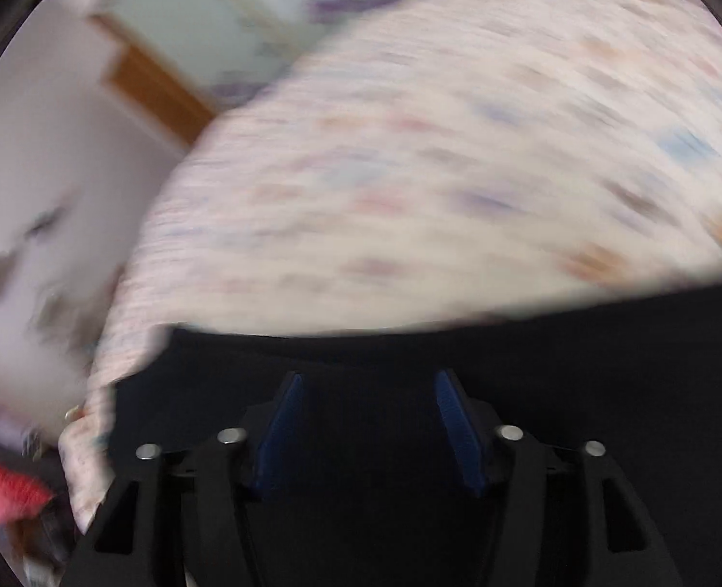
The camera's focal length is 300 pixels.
How far back from the lens is the surface at x=568, y=286?
1. 50 millimetres
2. 213 millimetres
3. 103 millimetres
4. 441 millimetres
Answer: 3. 103 millimetres
Which one is less deep in the scene, the surface at x=500, y=230 or the surface at x=358, y=231?
1. the surface at x=500, y=230
2. the surface at x=358, y=231
Answer: 1. the surface at x=500, y=230
Compute the norm of the vector from the surface at x=358, y=231 to the surface at x=500, y=230.
1. 38 millimetres
2. 97 millimetres
3. 24 millimetres
4. 61 millimetres
Answer: 2. 97 millimetres
